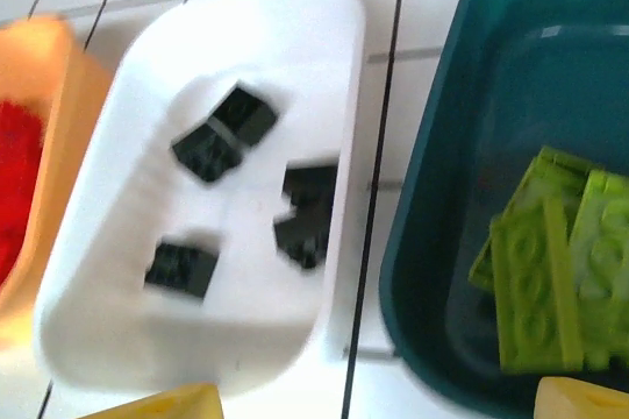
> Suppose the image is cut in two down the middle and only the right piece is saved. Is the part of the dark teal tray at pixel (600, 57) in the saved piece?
yes
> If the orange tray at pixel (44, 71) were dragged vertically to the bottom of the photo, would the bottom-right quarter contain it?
no
